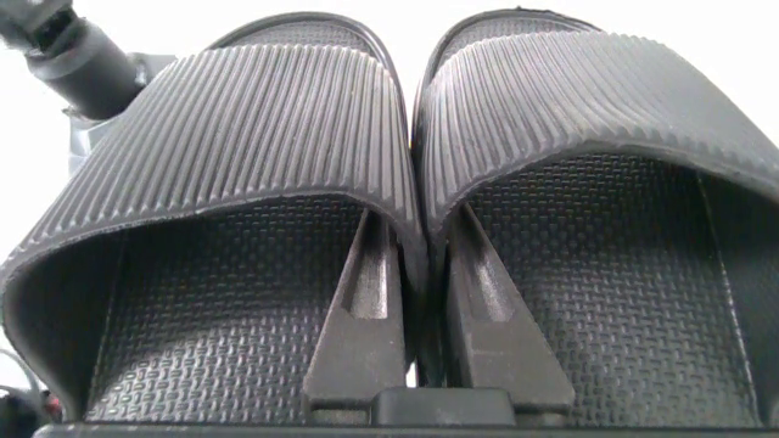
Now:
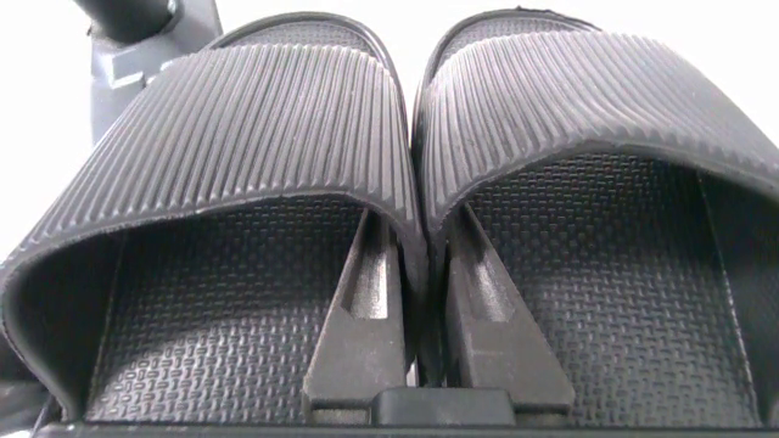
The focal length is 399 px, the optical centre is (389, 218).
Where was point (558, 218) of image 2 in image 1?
moved
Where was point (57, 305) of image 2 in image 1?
on the gripper
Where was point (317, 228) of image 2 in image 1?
moved
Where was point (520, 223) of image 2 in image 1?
moved
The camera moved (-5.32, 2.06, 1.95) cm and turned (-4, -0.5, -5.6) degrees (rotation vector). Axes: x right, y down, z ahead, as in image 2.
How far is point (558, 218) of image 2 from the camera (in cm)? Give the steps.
Match in image 1: it moved, so can't triangulate
Depth by eye ≈ 11.8 cm
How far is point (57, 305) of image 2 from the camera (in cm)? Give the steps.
Match in image 1: it moves with the camera, so can't triangulate
Depth by eye ≈ 8.8 cm
